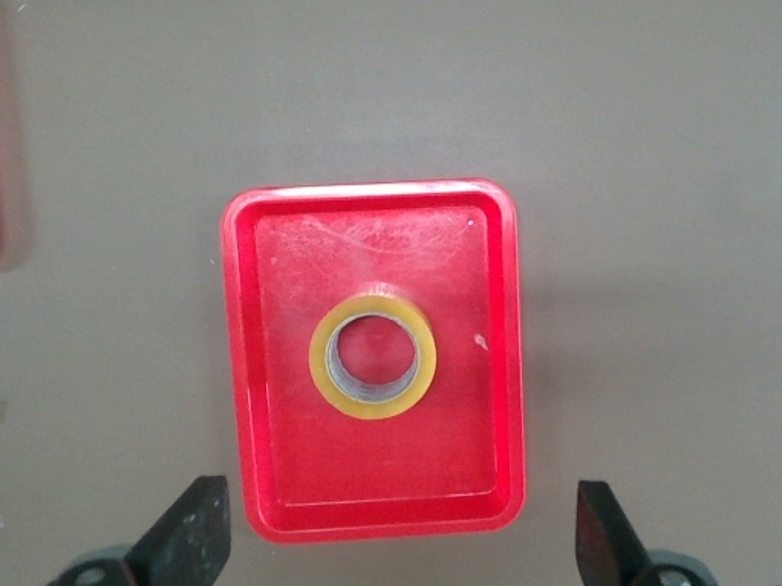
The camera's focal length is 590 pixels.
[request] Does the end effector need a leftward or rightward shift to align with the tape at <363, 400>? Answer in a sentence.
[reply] To line up with the tape at <363, 400>, the gripper must shift left.
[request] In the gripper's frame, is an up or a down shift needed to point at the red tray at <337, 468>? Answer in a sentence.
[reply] To aim directly at the red tray at <337, 468>, the end effector must shift, in its own frame, down.
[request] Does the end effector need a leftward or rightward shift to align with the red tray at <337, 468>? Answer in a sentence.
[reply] To line up with the red tray at <337, 468>, the gripper must shift left.
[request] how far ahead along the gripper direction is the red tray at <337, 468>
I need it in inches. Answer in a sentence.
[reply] Along where the gripper points, the separation between its tips and the red tray at <337, 468> is 15.8 inches.
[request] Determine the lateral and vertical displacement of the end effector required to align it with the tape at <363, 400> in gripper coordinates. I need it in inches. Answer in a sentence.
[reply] The alignment correction needed for the tape at <363, 400> in gripper coordinates is 2.4 inches to the left and 3.6 inches down.
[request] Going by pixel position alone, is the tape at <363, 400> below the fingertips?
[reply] No.
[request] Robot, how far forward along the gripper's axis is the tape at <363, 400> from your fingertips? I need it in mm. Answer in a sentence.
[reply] Only counting the approach direction, the tape at <363, 400> is forward of the fingertip plane by 359 millimeters.
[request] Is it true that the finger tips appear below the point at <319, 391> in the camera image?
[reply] Yes.
